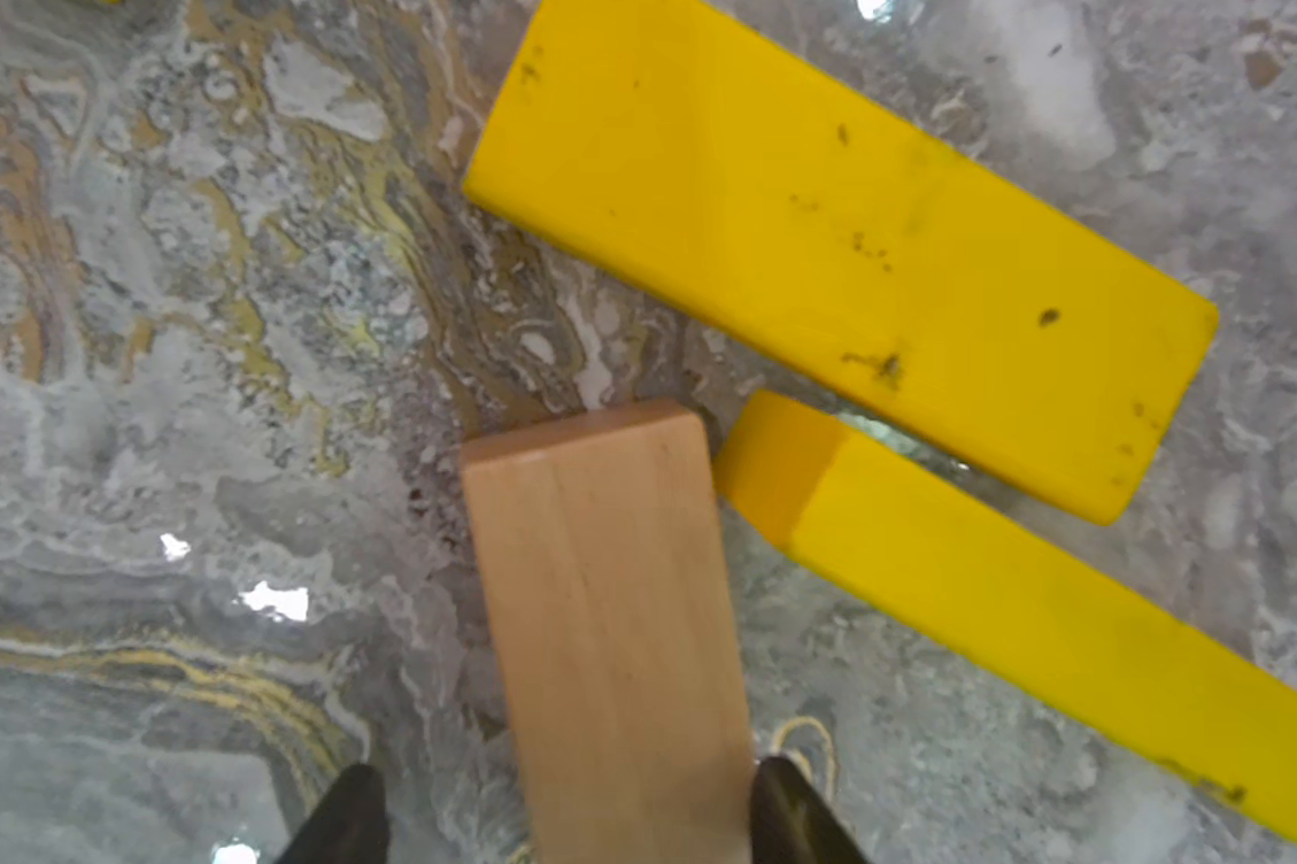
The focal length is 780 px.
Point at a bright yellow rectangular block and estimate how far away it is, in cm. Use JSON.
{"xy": [843, 501], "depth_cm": 7.8}
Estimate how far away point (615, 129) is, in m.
0.086
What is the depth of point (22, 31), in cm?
9.4
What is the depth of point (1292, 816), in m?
0.086
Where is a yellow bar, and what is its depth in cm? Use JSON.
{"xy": [674, 152], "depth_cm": 8.7}
